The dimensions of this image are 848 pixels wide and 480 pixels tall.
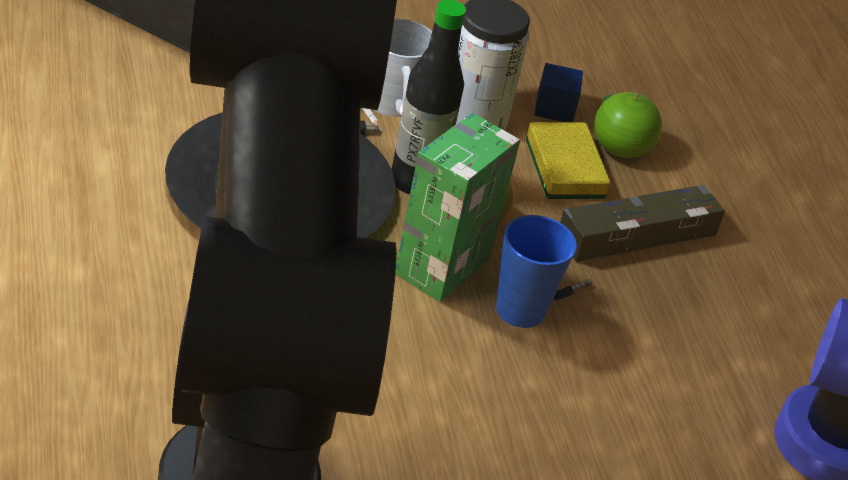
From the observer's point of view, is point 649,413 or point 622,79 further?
point 622,79

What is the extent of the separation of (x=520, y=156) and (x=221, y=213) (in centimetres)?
76.5

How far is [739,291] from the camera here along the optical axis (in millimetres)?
1689

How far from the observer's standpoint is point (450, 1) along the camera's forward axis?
1.60 m

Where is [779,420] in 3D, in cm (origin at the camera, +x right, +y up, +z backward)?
(35.0, -17.8, -152.4)

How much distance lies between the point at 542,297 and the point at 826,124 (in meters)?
0.59

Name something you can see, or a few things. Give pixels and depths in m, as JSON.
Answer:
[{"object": "block", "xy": [558, 93], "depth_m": 1.842}, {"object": "bottle", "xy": [431, 93], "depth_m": 1.629}]

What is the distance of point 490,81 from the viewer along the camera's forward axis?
175.5cm

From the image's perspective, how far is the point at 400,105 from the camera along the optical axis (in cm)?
179.8

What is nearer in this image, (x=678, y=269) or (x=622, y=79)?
(x=678, y=269)

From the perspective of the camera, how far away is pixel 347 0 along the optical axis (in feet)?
3.00

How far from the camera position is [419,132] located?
166.4 centimetres

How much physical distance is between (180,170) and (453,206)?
0.33 meters

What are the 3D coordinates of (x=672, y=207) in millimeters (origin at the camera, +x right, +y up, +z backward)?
(275, 36, -1717)

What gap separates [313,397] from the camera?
0.92m

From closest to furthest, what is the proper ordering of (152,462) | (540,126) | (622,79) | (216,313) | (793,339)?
(216,313) < (152,462) < (793,339) < (540,126) < (622,79)

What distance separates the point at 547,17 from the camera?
2033 mm

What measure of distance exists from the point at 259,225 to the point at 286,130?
0.06m
